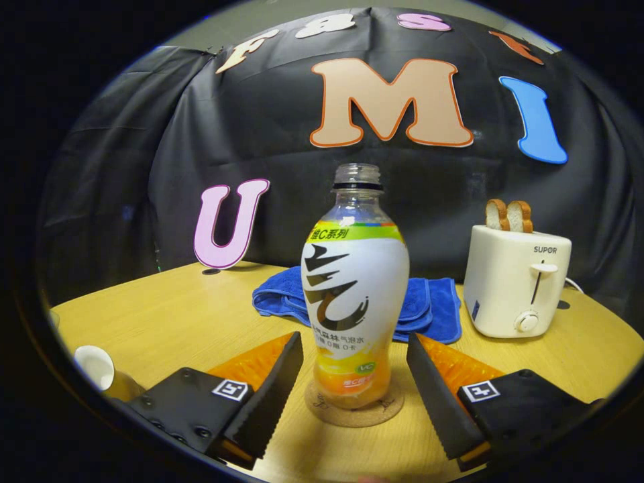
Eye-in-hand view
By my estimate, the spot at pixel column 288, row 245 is 48.2 centimetres from the camera.
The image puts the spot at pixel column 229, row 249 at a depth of 48.2 centimetres.
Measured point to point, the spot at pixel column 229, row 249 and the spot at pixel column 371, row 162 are 38.1 centimetres apart.
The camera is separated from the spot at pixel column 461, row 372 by 7.0 centimetres.
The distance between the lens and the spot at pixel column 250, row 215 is 47.3 centimetres.
